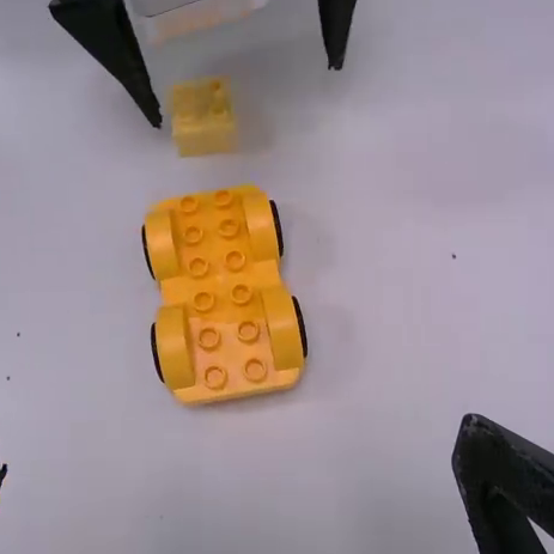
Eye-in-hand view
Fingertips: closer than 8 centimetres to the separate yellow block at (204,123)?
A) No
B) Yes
A)
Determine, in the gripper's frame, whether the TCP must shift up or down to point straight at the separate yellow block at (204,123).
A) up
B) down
A)
